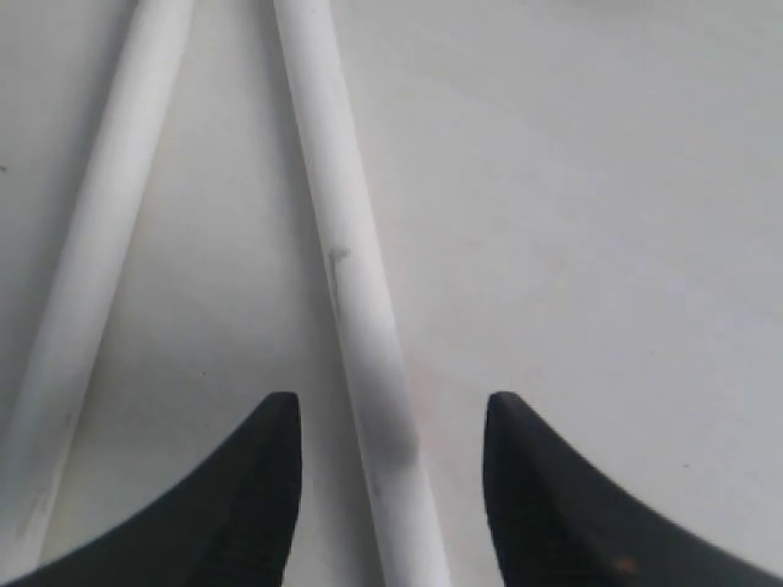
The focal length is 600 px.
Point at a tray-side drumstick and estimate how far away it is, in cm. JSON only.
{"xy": [356, 306], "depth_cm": 15.2}
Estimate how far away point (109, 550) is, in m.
0.067
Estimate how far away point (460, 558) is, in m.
0.141
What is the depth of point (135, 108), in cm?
16.4
